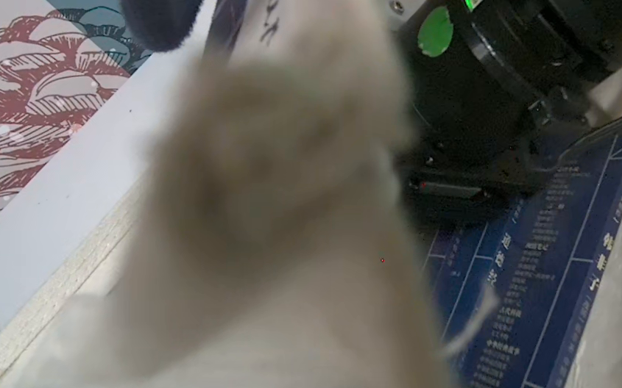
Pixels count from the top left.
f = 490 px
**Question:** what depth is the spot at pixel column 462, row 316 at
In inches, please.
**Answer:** Close to 7.9 in.

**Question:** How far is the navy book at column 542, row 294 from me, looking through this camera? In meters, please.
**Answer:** 0.184 m, roughly.

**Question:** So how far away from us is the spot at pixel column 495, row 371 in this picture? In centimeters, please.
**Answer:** Close to 18.0 cm.

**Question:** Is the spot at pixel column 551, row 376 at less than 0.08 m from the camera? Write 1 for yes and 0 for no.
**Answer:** 0

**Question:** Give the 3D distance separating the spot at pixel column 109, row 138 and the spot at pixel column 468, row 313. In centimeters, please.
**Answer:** Straight line: 43.6 cm.

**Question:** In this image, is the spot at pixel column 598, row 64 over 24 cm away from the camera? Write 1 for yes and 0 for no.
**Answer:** 0

